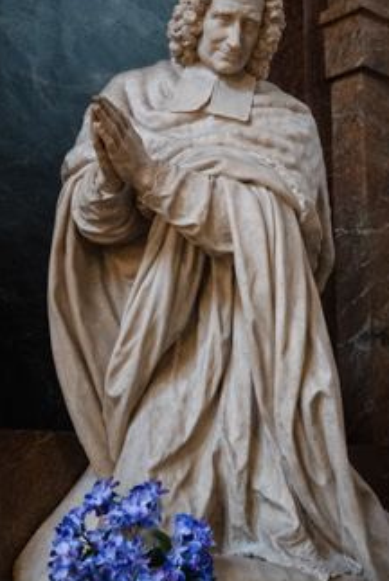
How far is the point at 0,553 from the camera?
10.3 feet

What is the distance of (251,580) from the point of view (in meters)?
2.75

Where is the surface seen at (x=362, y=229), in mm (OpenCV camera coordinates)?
(779, -283, 4793)

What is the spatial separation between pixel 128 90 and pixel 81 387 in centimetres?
104

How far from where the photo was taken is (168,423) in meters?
3.16

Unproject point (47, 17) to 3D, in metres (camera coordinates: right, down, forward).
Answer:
(-0.67, -1.25, 4.73)

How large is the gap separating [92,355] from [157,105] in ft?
2.92

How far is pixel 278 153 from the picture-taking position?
11.3ft

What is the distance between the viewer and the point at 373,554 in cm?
316

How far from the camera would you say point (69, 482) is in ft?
11.0

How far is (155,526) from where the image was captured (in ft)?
8.64

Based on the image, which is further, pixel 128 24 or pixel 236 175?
pixel 128 24

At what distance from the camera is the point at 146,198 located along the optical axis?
3140 millimetres

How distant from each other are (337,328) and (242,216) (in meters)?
1.78

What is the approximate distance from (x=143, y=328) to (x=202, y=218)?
1.25ft

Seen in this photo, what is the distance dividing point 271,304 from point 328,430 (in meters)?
0.42

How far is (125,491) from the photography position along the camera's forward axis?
3.08 metres

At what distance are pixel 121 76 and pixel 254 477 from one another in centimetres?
147

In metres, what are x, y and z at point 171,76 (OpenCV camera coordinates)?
(-0.08, -0.74, 3.58)

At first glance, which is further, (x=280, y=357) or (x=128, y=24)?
(x=128, y=24)

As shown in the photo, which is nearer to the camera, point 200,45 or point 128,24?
point 200,45
